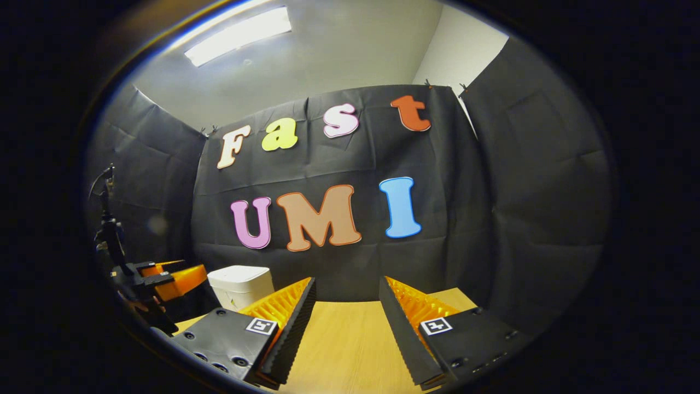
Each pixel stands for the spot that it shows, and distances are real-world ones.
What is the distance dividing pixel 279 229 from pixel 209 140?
113.3 cm

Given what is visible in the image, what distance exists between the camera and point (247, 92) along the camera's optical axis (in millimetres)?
1331

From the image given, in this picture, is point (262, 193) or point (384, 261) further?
point (262, 193)

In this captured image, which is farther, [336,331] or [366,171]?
[366,171]

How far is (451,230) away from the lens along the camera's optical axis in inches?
27.75

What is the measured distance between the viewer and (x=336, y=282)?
80.5 centimetres

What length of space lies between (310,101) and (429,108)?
0.705m

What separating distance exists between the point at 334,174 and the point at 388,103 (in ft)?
1.775

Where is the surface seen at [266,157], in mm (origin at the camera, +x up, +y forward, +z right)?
(361, 894, -441)

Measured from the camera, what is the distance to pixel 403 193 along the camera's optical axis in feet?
2.483

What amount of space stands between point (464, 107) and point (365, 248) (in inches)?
41.87

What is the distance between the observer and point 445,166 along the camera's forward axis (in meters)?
0.703

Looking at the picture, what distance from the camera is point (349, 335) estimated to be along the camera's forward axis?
49.9 centimetres

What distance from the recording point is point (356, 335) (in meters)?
0.496

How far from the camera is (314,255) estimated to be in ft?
2.683

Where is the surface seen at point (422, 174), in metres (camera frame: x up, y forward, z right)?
(0.204, 0.743, 0.346)

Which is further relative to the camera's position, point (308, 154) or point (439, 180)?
point (308, 154)

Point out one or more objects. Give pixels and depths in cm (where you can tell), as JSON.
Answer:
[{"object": "long fluorescent light panel", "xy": [238, 35]}, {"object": "light wooden bench", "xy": [350, 339], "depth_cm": 46.9}, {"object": "white ceiling", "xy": [328, 59]}]
